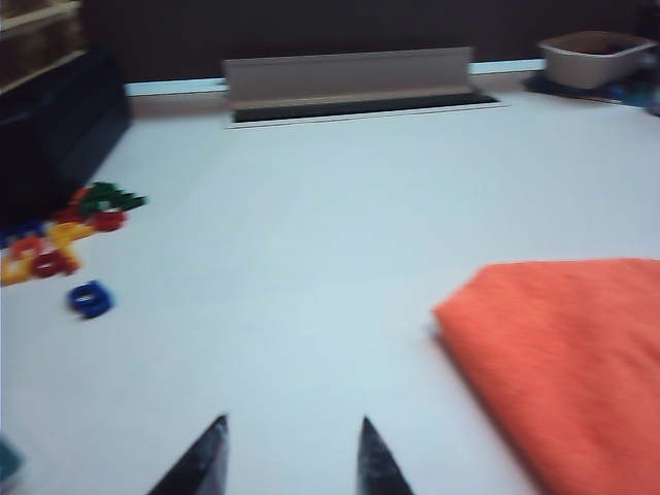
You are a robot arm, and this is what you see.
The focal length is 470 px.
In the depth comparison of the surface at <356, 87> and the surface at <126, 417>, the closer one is the surface at <126, 417>.
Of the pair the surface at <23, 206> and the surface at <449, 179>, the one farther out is the surface at <449, 179>.
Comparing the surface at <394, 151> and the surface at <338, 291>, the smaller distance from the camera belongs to the surface at <338, 291>.
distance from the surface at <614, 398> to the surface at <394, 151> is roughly thirty-five centimetres
